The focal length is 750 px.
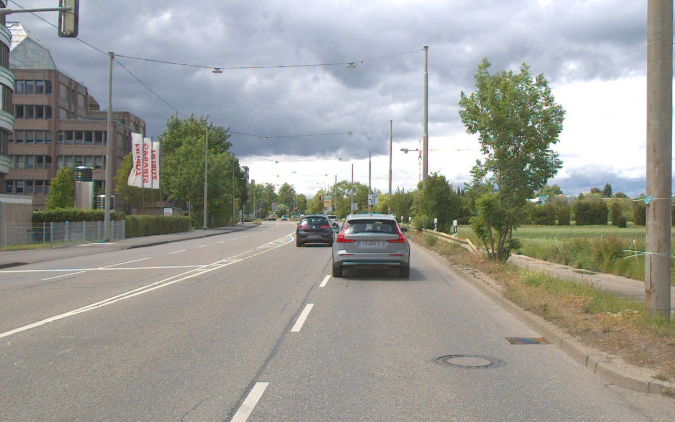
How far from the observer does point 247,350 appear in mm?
8533

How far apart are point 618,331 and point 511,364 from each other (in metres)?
1.48

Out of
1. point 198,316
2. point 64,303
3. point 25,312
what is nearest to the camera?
point 198,316

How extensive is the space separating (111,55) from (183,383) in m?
39.1

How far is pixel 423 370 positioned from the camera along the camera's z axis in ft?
24.9

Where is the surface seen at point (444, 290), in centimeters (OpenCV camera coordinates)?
(219, 155, 1531)

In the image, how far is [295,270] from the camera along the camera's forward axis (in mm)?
20639

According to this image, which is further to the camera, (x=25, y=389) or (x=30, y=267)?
(x=30, y=267)

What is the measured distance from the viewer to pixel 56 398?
21.2 feet

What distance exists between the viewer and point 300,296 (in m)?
14.2

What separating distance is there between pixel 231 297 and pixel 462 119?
850 centimetres

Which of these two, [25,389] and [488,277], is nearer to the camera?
[25,389]

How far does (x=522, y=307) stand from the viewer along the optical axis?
1162 cm

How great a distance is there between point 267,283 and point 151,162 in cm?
4944

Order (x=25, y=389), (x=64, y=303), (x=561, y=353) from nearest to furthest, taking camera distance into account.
(x=25, y=389), (x=561, y=353), (x=64, y=303)

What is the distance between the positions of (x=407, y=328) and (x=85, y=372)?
4.40 meters

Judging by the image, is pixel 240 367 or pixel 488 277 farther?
pixel 488 277

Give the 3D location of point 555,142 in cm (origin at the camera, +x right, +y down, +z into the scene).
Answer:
(552, -165, 1879)

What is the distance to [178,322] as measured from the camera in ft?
35.3

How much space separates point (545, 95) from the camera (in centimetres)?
1984

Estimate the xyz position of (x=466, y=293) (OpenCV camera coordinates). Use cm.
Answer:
(255, 156, 1483)

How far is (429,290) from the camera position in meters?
15.3

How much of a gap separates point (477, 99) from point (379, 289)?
6.43 metres
